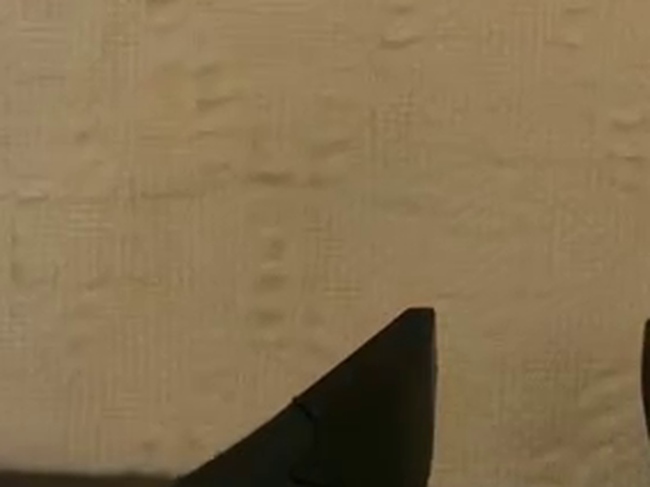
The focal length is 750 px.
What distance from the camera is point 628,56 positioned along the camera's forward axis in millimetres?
117

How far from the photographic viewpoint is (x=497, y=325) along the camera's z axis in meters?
0.127

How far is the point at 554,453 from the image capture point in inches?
5.09

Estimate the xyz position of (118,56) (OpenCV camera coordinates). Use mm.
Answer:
(-33, -31, 131)

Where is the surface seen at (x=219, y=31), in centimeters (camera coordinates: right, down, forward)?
(-1.7, -3.5, 12.7)

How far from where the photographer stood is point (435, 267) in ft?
0.419

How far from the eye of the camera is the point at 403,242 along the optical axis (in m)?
0.128

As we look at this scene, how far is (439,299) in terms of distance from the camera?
0.421 ft

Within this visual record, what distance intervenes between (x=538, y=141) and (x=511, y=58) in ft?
0.048

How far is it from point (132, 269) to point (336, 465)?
0.080m

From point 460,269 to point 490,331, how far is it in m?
0.012

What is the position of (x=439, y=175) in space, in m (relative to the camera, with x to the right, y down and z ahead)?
(0.020, -0.012, 0.125)

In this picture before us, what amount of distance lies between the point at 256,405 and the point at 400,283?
0.109ft

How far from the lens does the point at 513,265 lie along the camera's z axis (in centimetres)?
12.6

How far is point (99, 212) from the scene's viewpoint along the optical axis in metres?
0.135

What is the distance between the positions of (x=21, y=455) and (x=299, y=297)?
0.056m

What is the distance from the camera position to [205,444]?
0.451 feet

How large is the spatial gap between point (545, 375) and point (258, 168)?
61 millimetres
